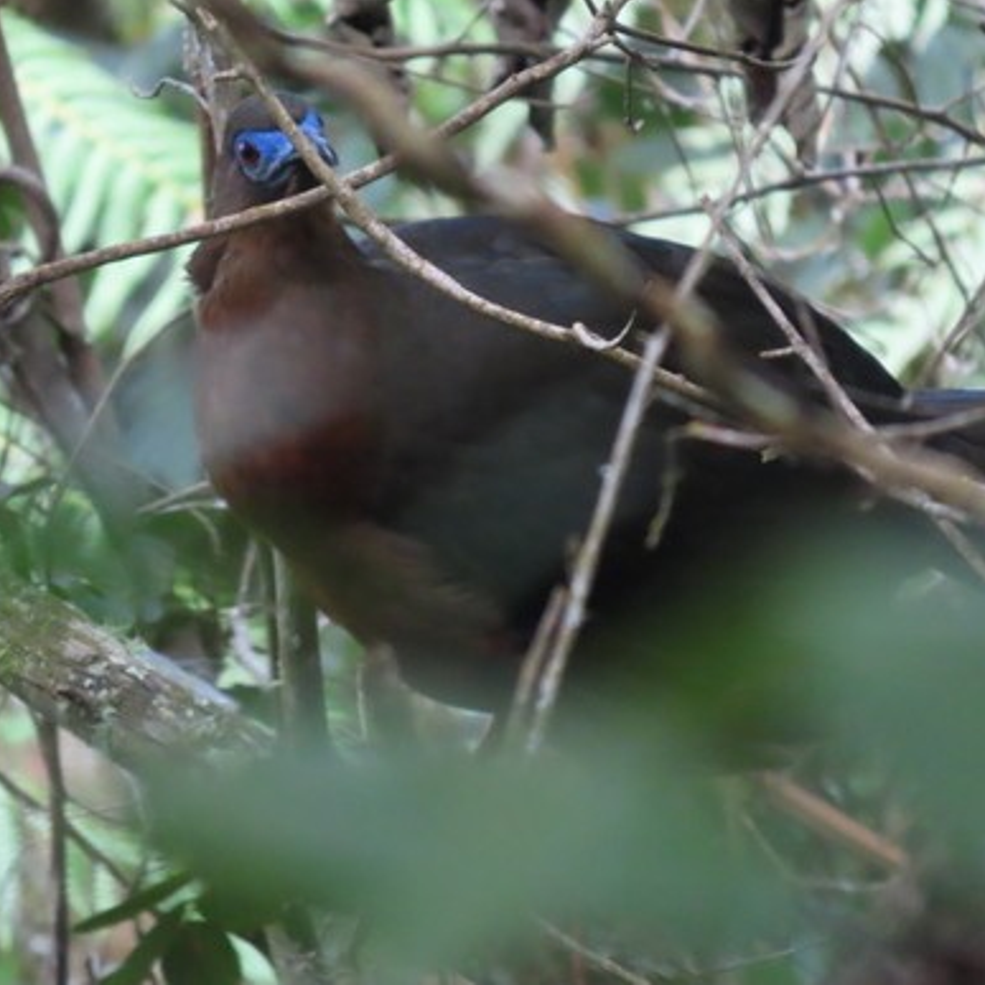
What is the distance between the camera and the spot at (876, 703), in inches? It's roughly 38.8 in from the lens.
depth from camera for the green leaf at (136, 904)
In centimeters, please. 148.6 cm from the camera.
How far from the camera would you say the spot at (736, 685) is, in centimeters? Estimated at 99.5 cm.
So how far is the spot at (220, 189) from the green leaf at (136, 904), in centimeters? approx 60.6 cm
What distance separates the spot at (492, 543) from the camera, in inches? About 74.1 in.
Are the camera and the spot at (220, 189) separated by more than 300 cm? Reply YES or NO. NO
